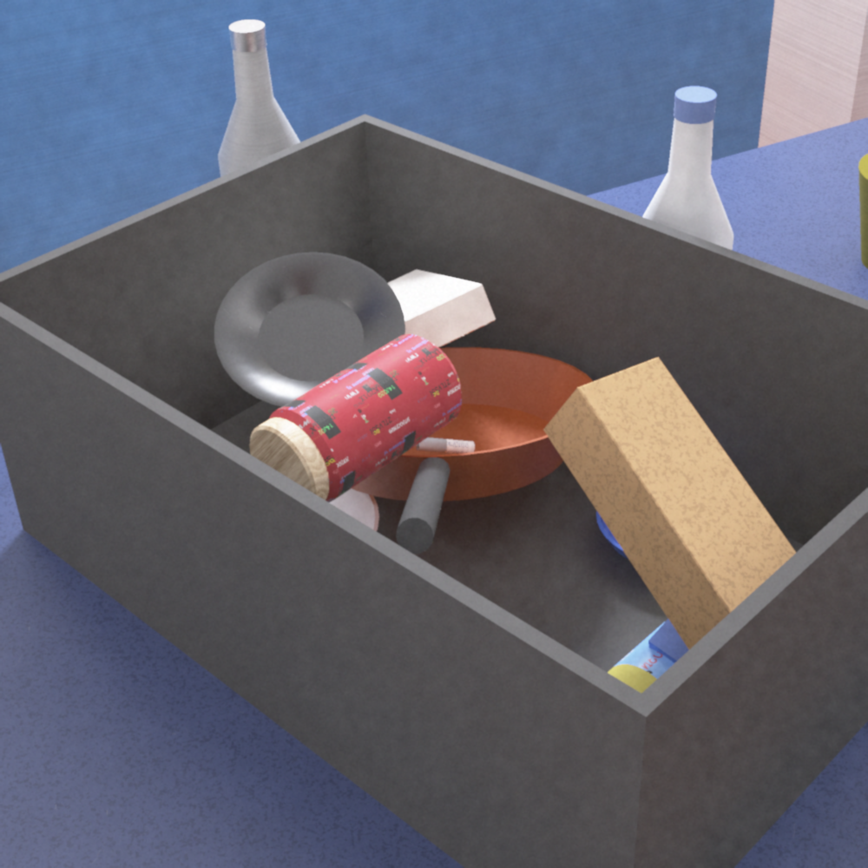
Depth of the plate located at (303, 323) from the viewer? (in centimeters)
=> 105.5 centimetres.
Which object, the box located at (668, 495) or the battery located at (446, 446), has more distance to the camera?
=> The battery.
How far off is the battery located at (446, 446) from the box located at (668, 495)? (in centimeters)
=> 25.7 centimetres.
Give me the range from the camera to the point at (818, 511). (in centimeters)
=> 104.8 centimetres.
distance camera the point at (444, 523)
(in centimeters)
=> 110.8 centimetres.
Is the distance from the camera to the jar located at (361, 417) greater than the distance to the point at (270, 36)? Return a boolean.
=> False
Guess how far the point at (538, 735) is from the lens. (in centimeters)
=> 72.4 centimetres.
